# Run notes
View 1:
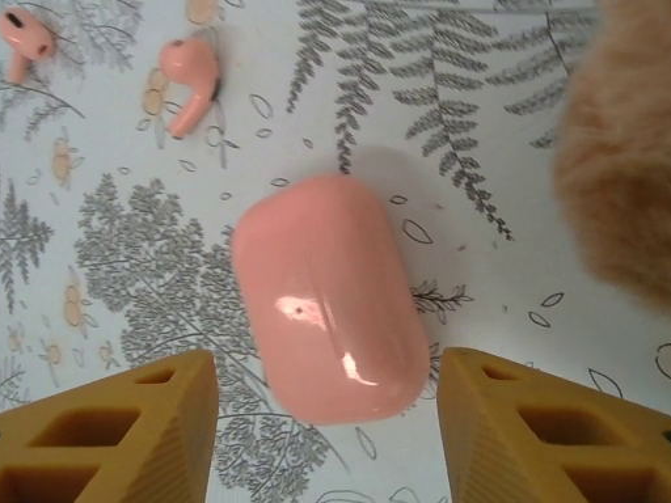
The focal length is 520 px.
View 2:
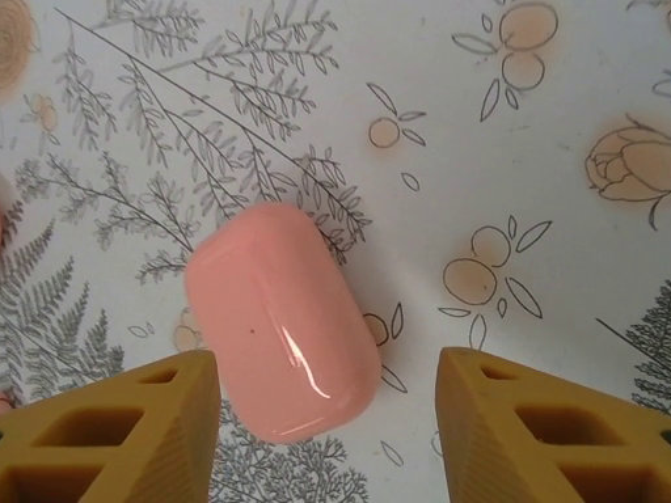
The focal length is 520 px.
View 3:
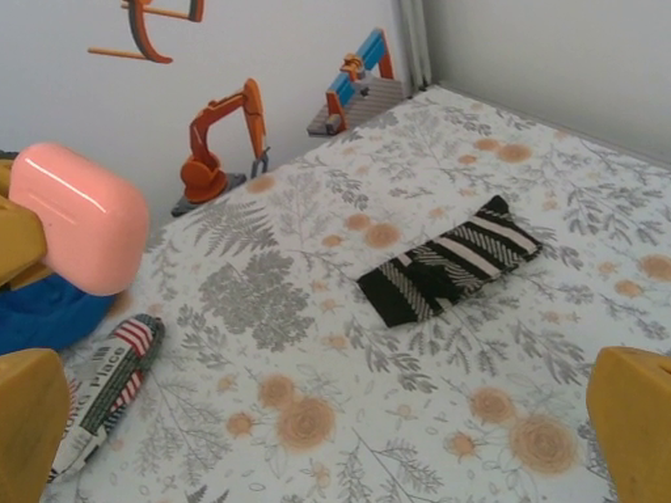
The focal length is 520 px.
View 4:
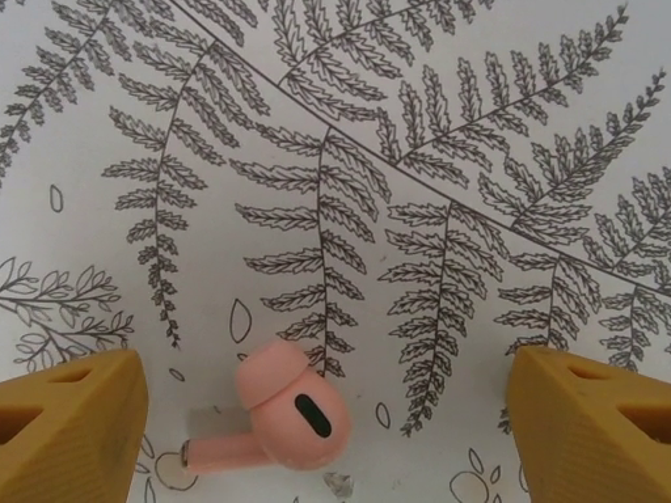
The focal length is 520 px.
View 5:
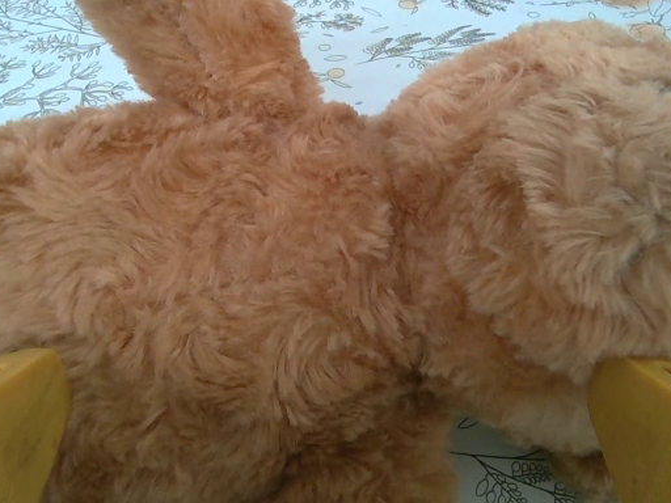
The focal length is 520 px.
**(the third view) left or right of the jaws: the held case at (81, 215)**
Left.

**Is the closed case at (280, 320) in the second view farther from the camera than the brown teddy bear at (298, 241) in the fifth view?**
Yes.

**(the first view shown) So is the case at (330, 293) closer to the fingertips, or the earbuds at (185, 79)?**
The case.

